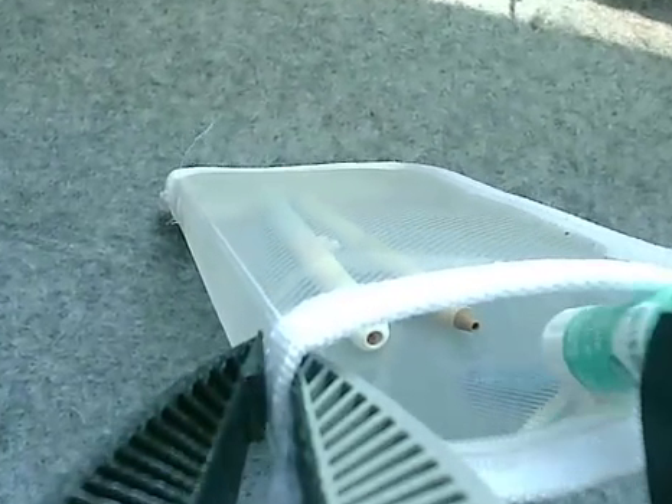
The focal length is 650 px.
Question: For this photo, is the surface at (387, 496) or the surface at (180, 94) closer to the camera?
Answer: The surface at (387, 496) is closer.

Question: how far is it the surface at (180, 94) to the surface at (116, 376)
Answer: approx 15.2 cm

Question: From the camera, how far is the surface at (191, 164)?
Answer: That's 33.3 cm.

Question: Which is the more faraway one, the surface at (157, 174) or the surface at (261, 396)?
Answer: The surface at (157, 174) is the farther one.

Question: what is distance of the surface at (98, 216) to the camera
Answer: Looks like 31.8 cm.

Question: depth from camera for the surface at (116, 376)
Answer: That's 29.5 cm.

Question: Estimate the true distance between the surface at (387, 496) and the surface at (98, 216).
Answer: 26.5 cm

